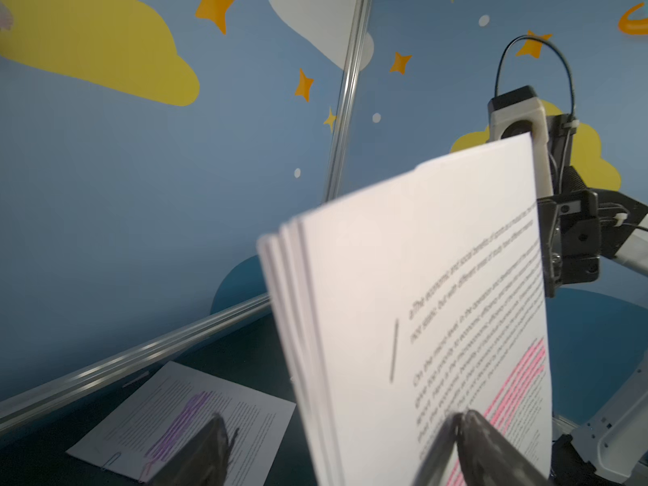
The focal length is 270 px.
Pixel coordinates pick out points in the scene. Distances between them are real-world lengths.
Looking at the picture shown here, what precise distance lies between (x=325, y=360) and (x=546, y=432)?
21.0cm

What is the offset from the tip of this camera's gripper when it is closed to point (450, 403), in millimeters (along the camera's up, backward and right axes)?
(3, 0, 39)

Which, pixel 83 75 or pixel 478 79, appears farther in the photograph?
pixel 478 79

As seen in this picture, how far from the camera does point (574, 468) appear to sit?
38.8 centimetres

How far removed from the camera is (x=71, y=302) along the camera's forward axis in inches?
17.25

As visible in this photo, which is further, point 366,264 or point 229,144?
point 229,144

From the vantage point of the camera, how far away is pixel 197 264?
0.59 meters

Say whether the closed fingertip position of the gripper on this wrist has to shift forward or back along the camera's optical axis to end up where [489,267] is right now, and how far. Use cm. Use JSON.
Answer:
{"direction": "forward", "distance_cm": 1.8}

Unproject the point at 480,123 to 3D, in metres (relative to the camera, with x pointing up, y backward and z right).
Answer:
(0.272, -0.667, 0.387)

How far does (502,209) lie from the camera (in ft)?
0.38

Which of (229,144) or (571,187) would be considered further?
(229,144)

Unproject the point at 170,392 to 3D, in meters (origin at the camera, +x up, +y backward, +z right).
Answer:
(-0.272, -0.532, -0.295)

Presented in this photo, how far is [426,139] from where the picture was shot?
737mm

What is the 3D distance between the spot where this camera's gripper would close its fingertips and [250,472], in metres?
0.46

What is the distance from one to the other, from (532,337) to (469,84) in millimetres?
711

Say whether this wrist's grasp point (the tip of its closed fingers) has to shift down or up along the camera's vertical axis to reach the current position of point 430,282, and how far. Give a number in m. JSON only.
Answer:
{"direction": "up", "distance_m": 0.046}

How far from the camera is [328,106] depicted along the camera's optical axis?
2.545 feet

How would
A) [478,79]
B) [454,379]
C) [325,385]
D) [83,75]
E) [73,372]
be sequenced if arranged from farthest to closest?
[478,79], [73,372], [83,75], [454,379], [325,385]

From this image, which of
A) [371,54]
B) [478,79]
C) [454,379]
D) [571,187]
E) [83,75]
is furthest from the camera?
[371,54]

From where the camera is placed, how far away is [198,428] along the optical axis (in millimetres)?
477

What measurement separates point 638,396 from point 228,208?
2.520ft

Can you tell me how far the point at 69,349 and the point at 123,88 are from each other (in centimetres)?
38.1

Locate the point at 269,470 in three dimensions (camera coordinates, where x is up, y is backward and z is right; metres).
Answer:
(-0.353, -0.432, -0.089)

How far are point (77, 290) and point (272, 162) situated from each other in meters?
0.42

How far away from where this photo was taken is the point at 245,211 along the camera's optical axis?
654 millimetres

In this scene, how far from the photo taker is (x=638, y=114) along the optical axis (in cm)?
51.5

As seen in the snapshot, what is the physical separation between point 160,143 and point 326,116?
1.453 feet
